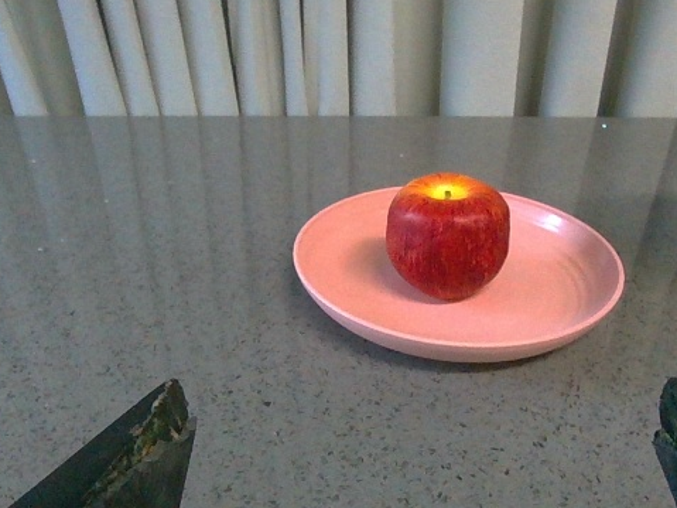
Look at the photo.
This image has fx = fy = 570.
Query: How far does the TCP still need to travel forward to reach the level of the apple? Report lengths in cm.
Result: 18.9 cm
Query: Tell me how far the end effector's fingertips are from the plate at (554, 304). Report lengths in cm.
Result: 25.1 cm
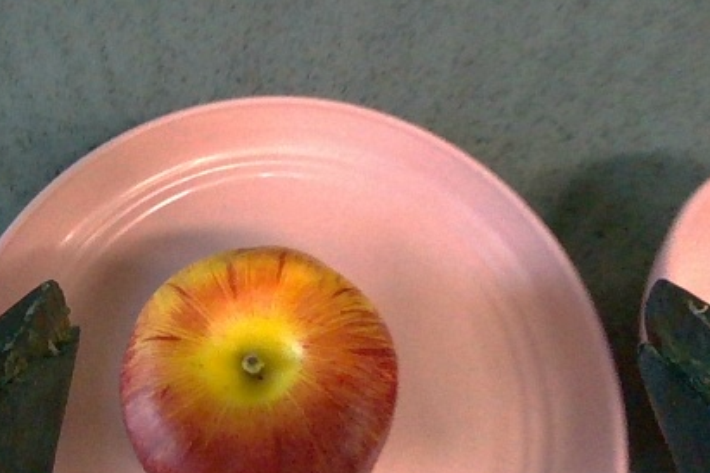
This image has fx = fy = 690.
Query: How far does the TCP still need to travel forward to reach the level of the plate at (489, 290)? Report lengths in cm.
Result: 10.1 cm
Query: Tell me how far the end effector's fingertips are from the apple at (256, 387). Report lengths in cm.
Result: 6.9 cm
